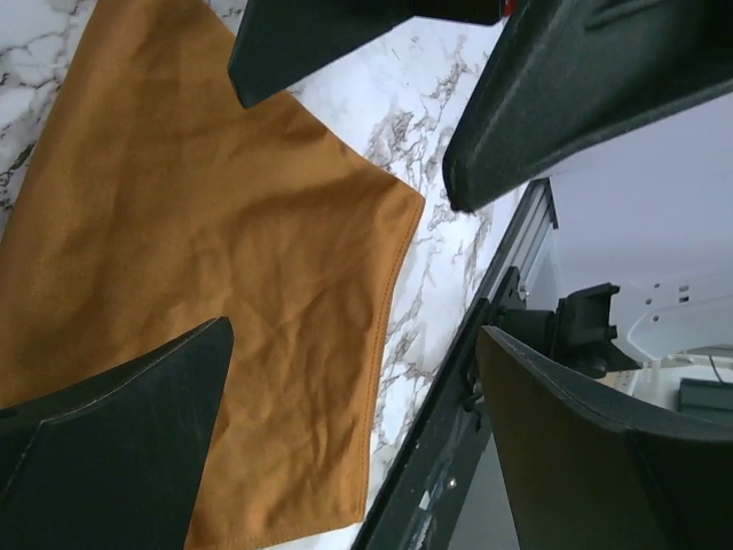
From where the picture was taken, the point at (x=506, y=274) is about 57.1 centimeters away.
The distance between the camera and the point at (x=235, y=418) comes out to 23.2 centimeters.
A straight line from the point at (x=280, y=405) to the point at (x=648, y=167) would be 61.6 centimeters long.
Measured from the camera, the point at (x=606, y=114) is 9.0 centimeters away.
